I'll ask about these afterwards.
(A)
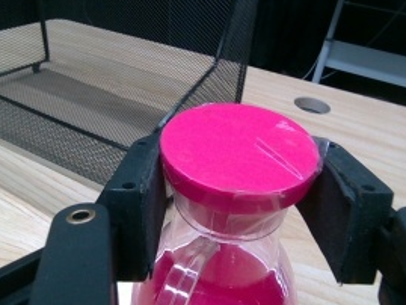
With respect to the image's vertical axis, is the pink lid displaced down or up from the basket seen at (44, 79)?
Down
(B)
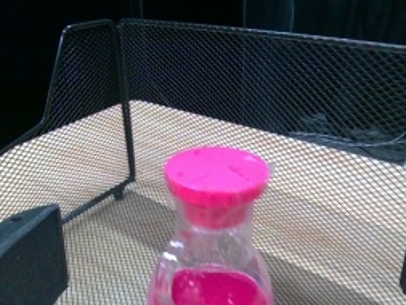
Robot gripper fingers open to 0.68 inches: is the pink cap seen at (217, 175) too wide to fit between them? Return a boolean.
True
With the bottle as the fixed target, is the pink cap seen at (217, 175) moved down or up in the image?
Down
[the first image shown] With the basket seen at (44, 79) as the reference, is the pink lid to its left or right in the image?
Right
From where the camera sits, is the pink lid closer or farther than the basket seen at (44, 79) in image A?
Closer
